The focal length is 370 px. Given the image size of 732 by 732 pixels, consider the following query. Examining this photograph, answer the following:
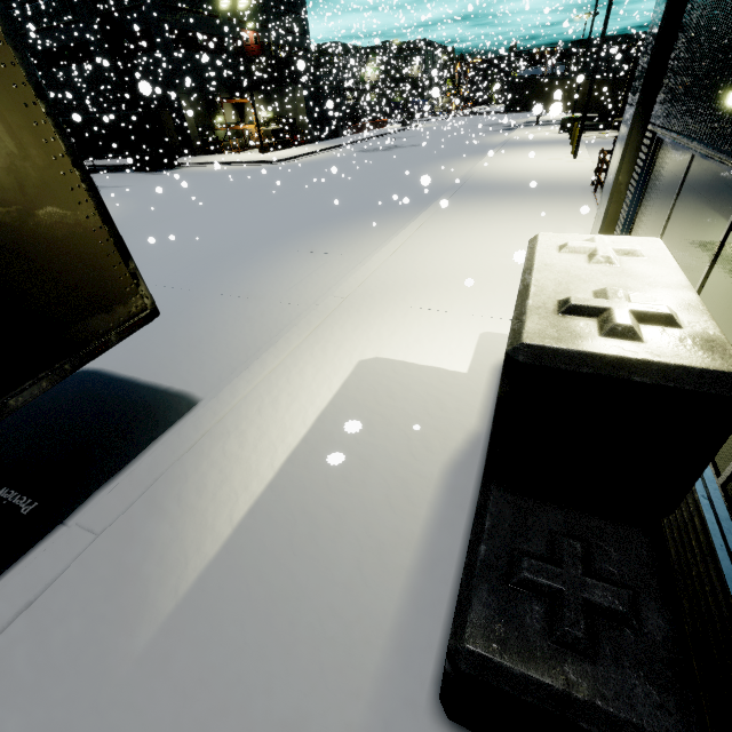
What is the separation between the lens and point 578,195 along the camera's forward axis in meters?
12.4

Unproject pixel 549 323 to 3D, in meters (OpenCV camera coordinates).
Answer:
(0.96, -0.22, 1.91)

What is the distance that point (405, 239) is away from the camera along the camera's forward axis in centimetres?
957

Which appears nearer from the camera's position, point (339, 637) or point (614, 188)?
point (339, 637)

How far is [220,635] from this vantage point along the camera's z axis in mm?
2557

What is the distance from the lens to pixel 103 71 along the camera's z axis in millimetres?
34156

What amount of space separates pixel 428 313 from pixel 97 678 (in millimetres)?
5568

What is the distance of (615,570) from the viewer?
1.85 m

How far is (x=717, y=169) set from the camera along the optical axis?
3037mm

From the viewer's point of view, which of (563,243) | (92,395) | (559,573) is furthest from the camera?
(92,395)

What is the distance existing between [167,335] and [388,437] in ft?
16.4

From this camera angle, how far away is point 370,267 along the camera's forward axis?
319 inches

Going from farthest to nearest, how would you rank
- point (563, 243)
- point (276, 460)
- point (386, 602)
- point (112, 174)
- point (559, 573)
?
point (112, 174) > point (276, 460) > point (563, 243) > point (386, 602) > point (559, 573)

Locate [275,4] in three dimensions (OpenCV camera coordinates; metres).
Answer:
(-10.25, -40.80, 41.25)

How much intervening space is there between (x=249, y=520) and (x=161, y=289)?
23.9 feet

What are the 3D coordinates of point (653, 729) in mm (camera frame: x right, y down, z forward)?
(1089, 1375, 1386)

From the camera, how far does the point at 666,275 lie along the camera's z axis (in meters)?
2.29

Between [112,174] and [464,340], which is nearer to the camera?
[464,340]

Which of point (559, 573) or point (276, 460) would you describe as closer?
point (559, 573)

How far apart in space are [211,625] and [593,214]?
490 inches

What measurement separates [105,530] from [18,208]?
2775mm

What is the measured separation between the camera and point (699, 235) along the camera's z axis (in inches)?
124

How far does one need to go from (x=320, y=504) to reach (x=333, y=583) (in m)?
0.70
